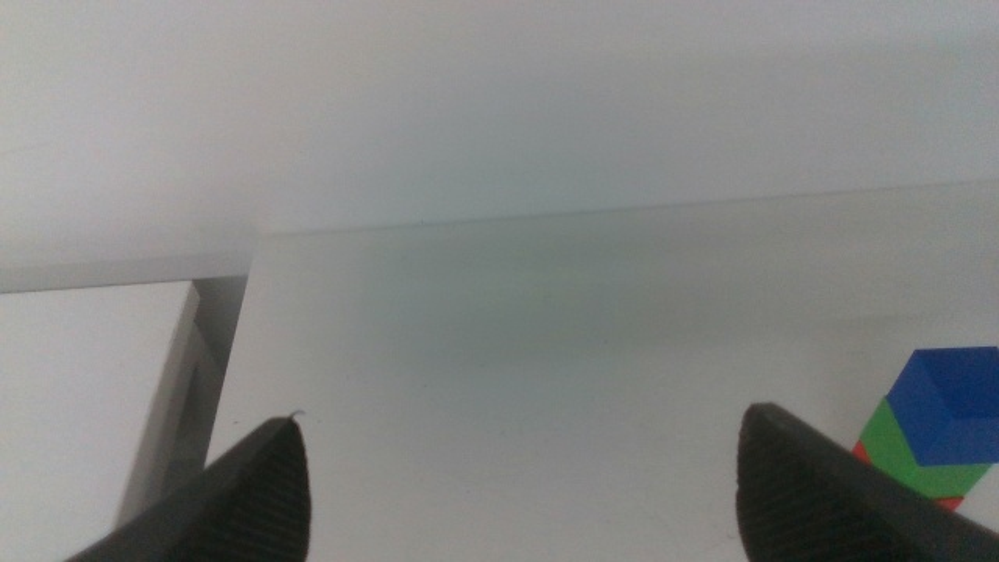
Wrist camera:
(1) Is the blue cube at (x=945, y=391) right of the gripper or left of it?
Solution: right
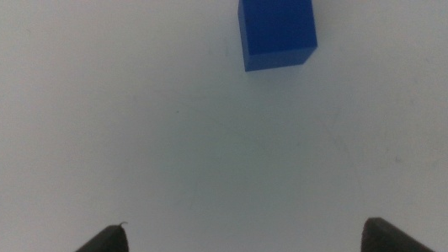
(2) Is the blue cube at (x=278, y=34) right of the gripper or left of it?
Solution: right
